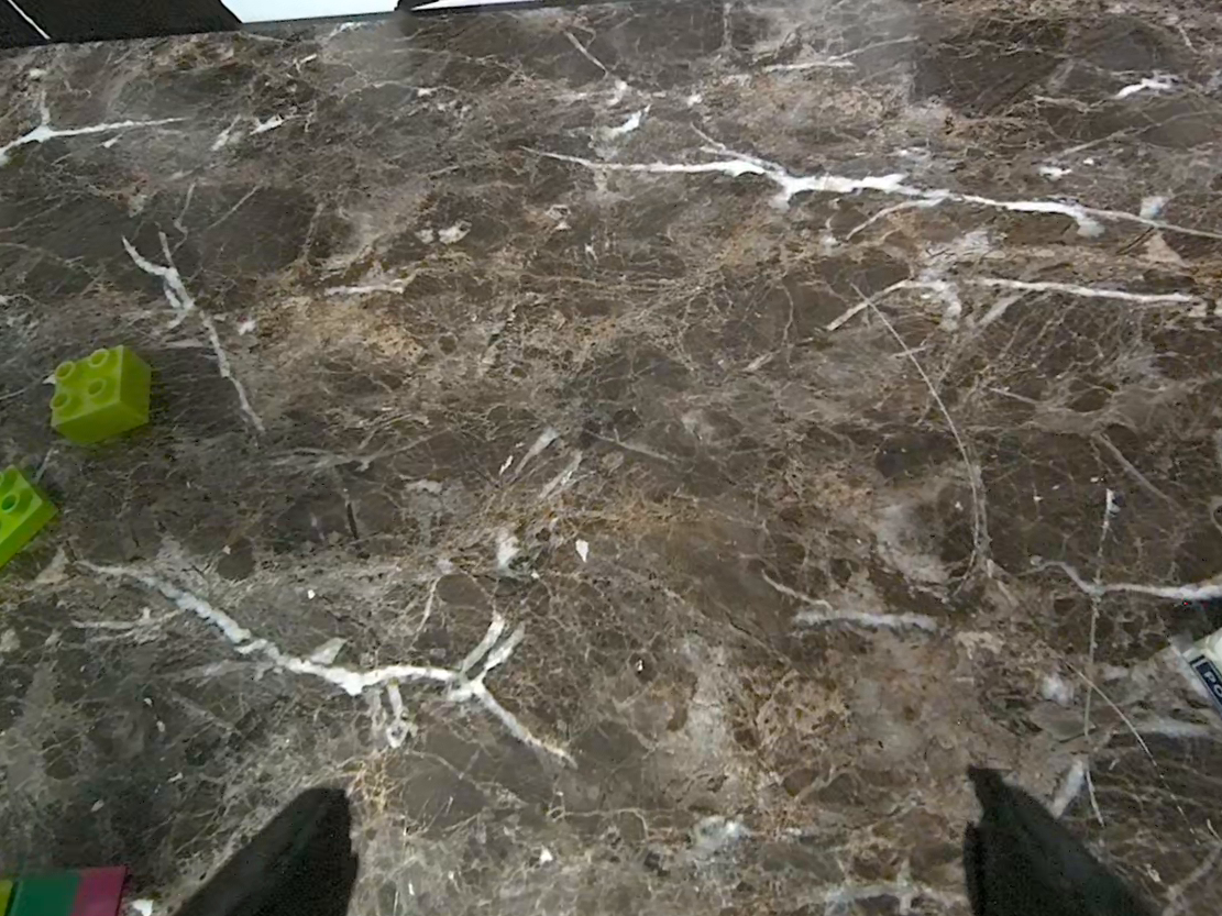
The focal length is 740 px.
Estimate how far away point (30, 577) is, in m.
0.316
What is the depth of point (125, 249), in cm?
40.6
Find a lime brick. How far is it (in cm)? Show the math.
Location: (101, 387)
Opposite edges: (87, 356), (113, 435)
Size in pixels = sqrt((113 - 87)^2 + (435 - 356)^2) = 83 px
Actual size ≈ 3.6 cm
Distance = focal length * actual size / size in pixels = 740 * 3.6 / 83 = 32.1 cm
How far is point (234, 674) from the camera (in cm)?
28.4
